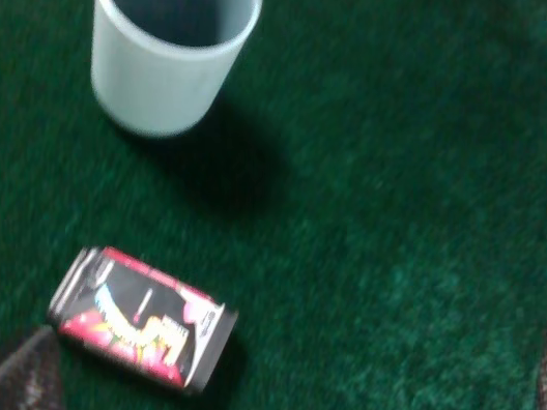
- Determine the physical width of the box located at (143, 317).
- 0.044 m
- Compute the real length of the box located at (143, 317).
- 0.078 m
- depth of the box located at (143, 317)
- 0.282 m
